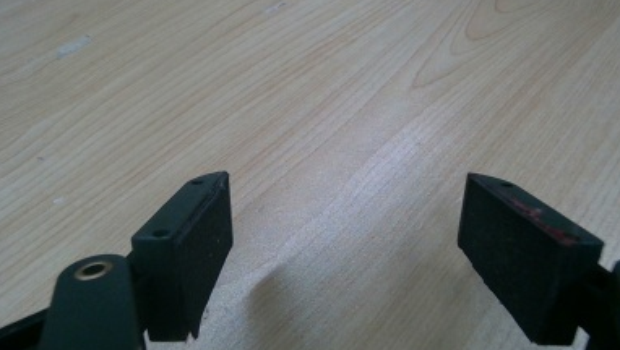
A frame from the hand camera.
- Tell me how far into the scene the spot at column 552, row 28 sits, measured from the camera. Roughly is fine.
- 17 centimetres
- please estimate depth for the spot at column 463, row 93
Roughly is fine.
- 15 centimetres
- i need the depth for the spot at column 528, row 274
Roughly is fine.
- 7 centimetres
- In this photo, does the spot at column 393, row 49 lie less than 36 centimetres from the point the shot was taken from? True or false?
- True
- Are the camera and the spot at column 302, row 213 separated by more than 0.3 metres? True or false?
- False
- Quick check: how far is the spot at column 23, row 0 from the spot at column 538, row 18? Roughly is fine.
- 35 centimetres
